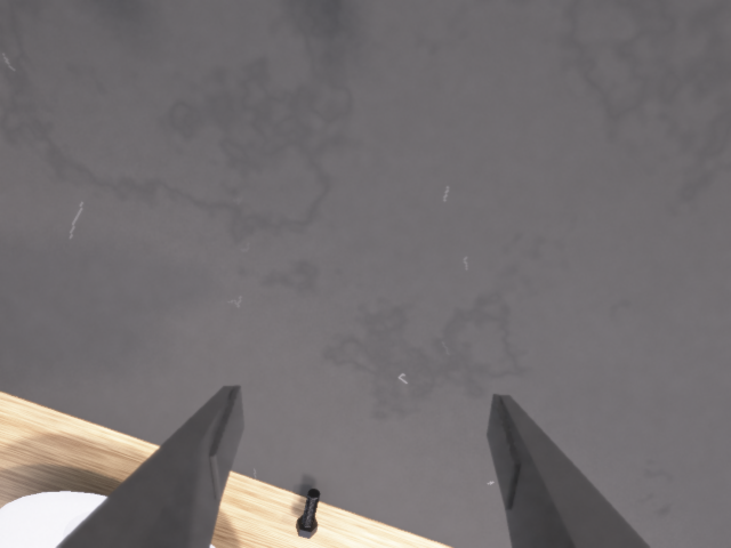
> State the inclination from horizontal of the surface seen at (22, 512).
About 28 degrees
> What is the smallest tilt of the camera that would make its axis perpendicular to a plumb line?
About 61 degrees
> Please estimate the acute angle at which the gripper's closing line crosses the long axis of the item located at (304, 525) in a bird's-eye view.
About 80 degrees
